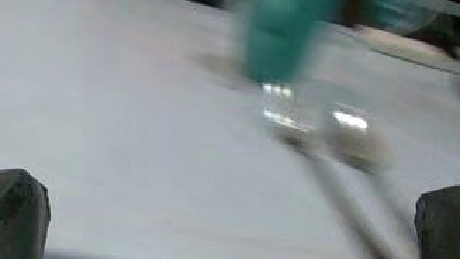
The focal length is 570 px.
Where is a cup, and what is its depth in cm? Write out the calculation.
Position in the image: (290, 4)
Edges: (248, 15), (311, 42)
Apparent size = sqrt((311 - 248)^2 + (42 - 15)^2) = 69 px
Real size ≈ 6.0 cm
Depth = focal length * real size / apparent size = 570 * 6.0 / 69 = 49.6 cm
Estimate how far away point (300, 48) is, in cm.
49.5
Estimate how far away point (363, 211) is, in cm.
34.6
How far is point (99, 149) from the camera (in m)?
0.333
